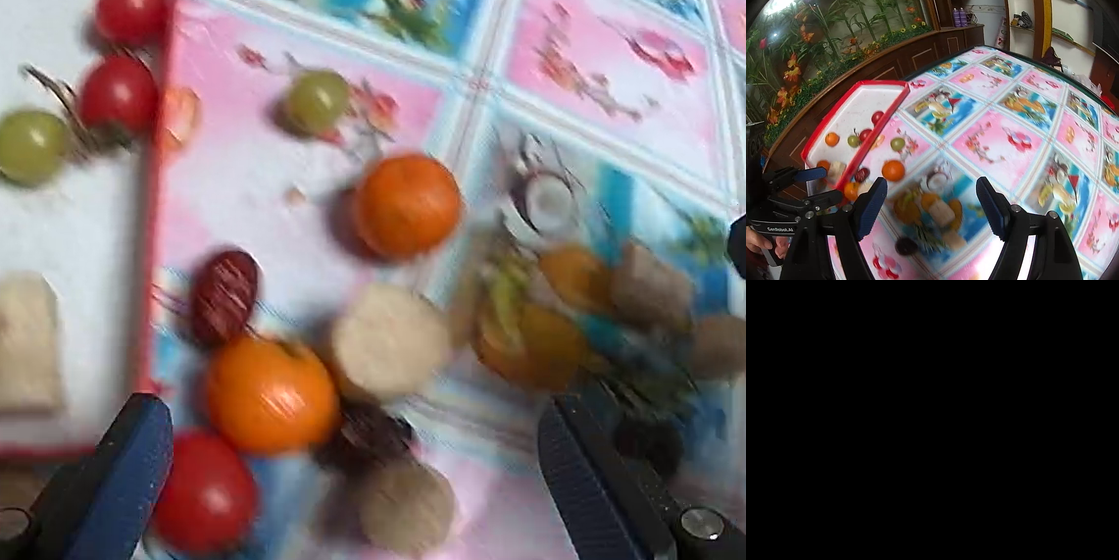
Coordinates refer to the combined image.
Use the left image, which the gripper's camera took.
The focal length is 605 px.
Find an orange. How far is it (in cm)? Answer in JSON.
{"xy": [408, 203], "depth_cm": 18.2}
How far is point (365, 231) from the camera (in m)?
0.188
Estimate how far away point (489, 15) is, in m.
0.282
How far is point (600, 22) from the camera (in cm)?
30.3
